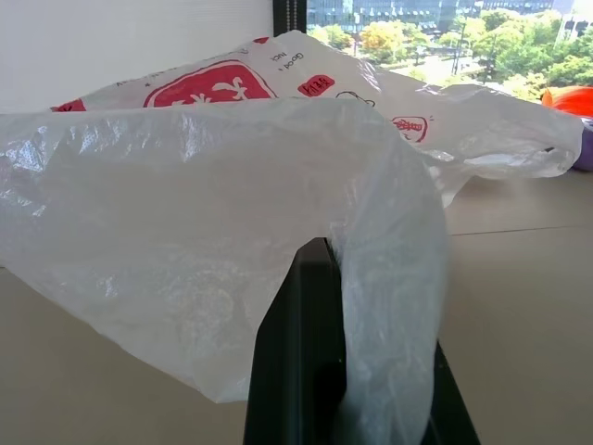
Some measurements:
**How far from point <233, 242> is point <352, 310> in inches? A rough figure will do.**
3

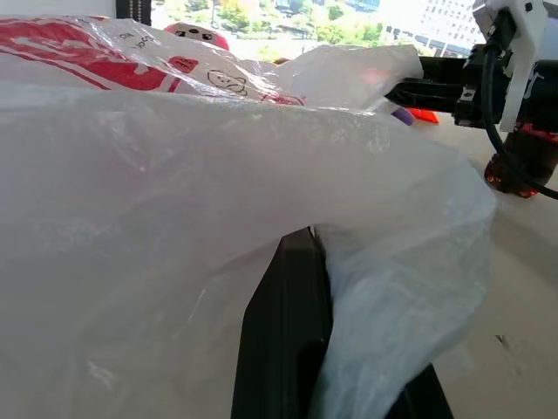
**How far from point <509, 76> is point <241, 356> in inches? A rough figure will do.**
9

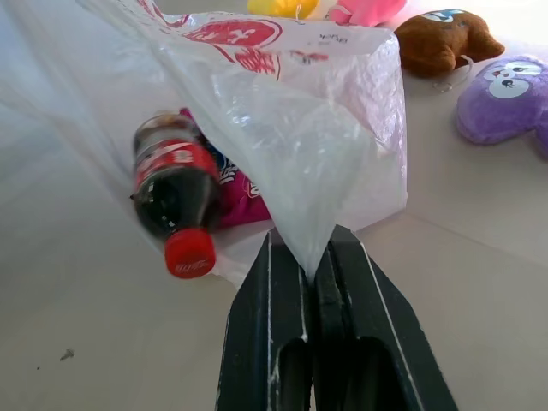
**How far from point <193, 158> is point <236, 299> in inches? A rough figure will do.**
7

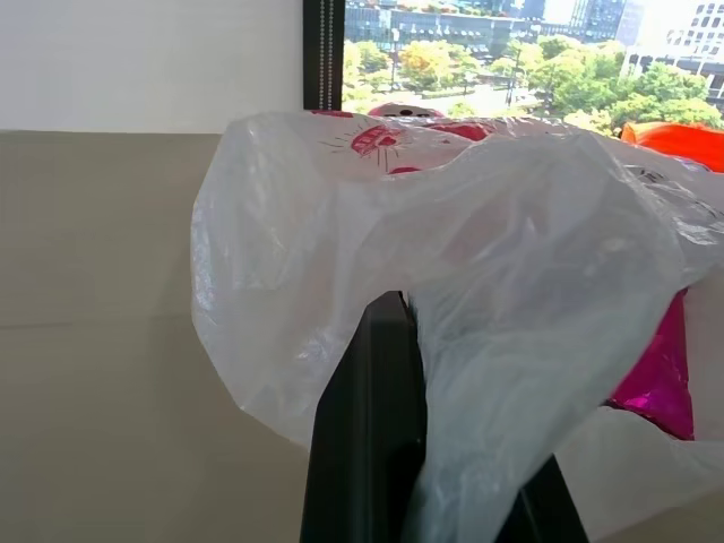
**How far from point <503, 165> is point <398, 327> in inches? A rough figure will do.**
2

